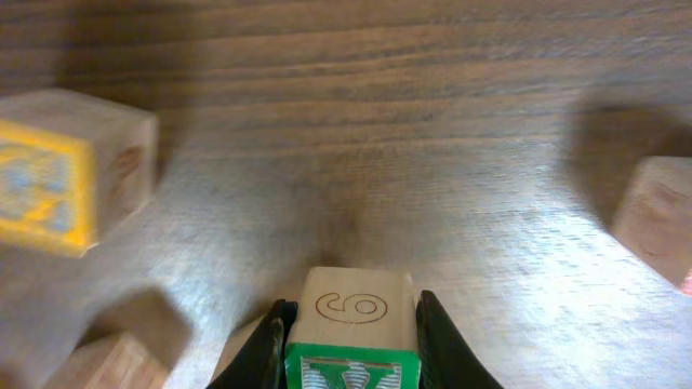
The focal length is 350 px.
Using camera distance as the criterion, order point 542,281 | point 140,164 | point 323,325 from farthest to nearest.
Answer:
point 542,281 → point 140,164 → point 323,325

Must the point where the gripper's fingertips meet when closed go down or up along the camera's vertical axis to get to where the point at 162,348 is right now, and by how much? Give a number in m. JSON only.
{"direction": "down", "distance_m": 0.034}

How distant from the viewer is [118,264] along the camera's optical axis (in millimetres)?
135

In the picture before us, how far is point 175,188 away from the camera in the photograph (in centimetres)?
12.2

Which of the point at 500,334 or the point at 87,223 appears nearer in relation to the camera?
the point at 87,223

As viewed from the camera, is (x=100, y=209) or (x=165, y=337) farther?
(x=165, y=337)

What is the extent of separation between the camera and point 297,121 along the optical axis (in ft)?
0.370

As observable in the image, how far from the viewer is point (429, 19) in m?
0.100

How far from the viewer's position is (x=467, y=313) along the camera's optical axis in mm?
143

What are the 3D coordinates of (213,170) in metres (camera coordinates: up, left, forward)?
(0.009, 0.045, 0.120)

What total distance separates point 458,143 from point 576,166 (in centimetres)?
4.1

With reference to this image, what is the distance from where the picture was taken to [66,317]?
147 millimetres

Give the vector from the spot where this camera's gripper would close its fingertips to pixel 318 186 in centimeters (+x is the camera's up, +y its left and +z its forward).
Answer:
(3.7, 0.9, 2.6)

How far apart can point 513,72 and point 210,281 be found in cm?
13.0

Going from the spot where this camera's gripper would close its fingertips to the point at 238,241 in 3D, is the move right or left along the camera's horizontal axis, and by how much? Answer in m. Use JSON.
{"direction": "left", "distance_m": 0.039}

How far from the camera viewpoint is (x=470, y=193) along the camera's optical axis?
122mm

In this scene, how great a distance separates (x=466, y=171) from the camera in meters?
0.119

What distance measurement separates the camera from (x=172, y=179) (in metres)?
0.121

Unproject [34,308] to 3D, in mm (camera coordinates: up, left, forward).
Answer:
(-47, 130, 145)

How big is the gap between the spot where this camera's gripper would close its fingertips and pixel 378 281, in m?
0.014

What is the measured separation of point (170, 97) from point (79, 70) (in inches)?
1.09

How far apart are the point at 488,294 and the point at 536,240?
0.029 meters

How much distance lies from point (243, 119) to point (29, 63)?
0.216 feet

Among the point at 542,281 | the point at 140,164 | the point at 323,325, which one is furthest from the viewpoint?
the point at 542,281

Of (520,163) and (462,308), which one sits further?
(462,308)

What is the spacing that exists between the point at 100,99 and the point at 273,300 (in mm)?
93

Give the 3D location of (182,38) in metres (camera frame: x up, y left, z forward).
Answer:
(0.046, 0.048, 0.103)
